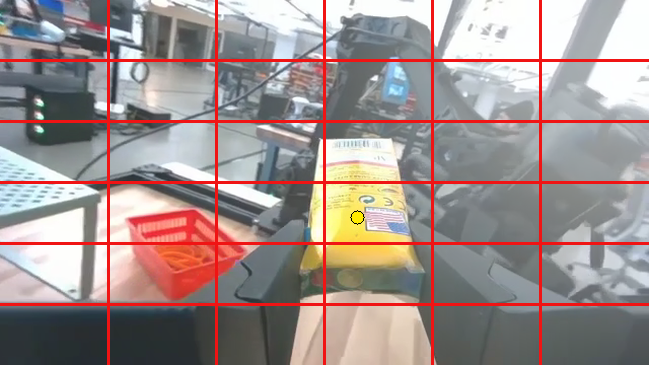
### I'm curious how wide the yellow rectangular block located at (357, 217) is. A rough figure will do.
About 3 centimetres

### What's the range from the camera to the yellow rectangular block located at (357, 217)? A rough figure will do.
About 10 centimetres

